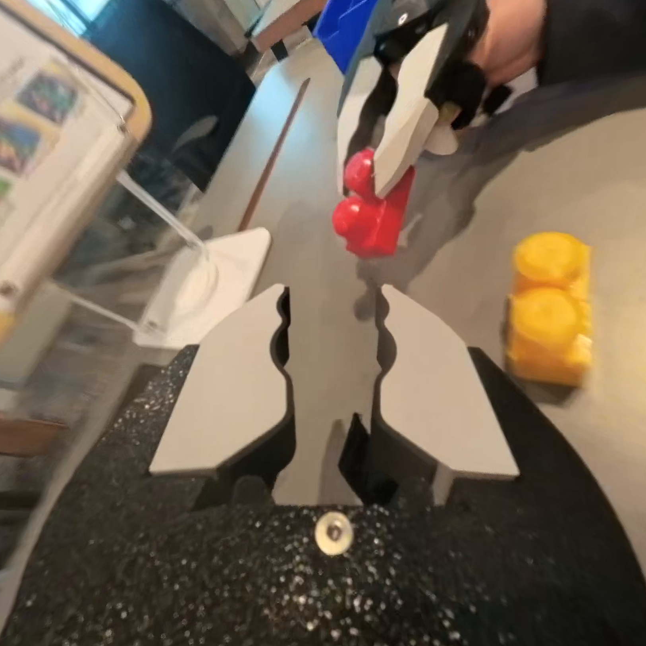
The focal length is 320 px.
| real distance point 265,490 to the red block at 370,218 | 177 millimetres. |
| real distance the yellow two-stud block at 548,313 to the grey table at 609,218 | 114 millimetres. |
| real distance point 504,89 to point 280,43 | 867 millimetres. |
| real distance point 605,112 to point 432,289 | 175 millimetres. |
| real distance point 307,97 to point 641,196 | 504 millimetres. |
